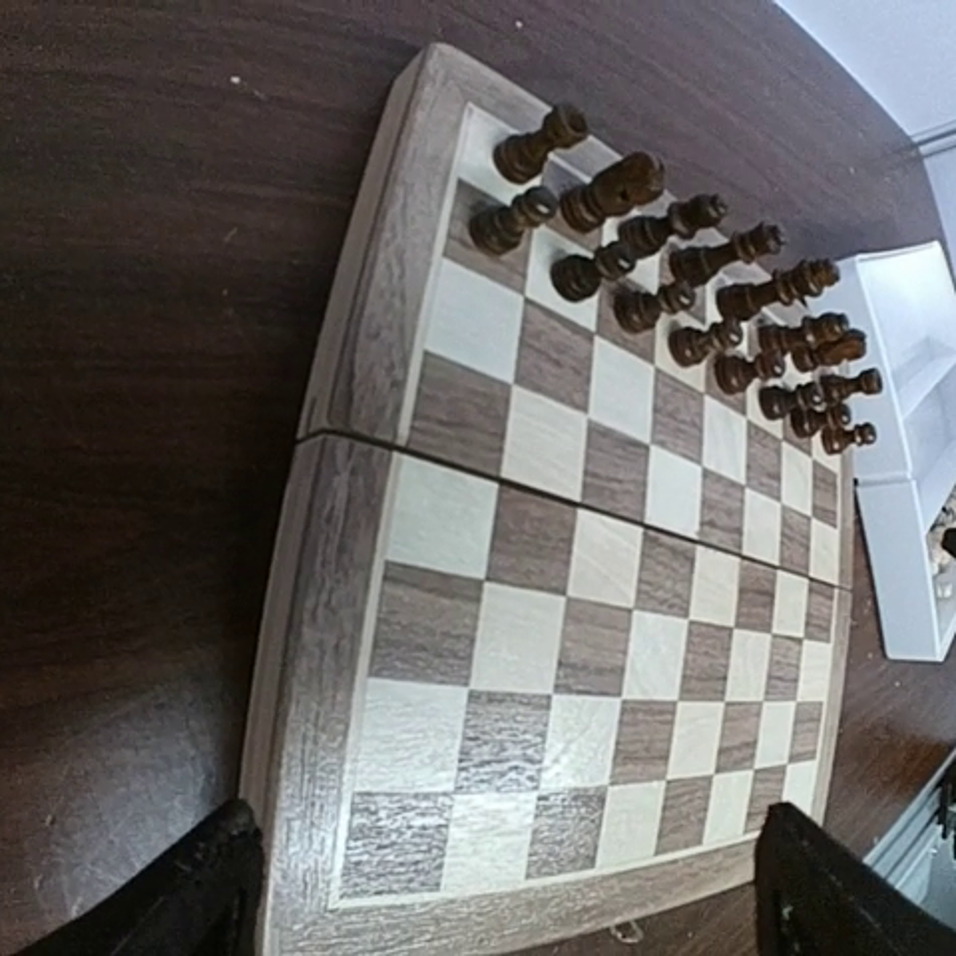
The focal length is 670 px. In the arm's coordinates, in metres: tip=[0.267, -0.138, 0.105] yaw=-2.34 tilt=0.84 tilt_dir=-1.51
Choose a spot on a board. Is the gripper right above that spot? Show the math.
Board: pixel (554, 632)
Going straight down, the gripper lands at: (331, 753)
Offset right in the picture ≈ 0.070 m
Offset up in the picture ≈ 0.029 m
Picture right, in the arm's axes = (cos(yaw), sin(yaw)) = (cos(-2.34), sin(-2.34)) = (-0.696, -0.718)
Picture up, in the arm's axes = (-sin(yaw), cos(yaw)) = (0.718, -0.696)
Move = offset right · picture right + offset up · picture up = 0.070 · (-0.696, -0.718) + 0.029 · (0.718, -0.696) = (-0.028, -0.070) m
New position = tip + move = (0.267, -0.138) + (-0.028, -0.070) = (0.239, -0.208) m
Distance to move = √((-0.028)² + (-0.070)²) = 0.075 m
Lined up (within 0.02 m)? 0.075 ≥ 0.02, so no
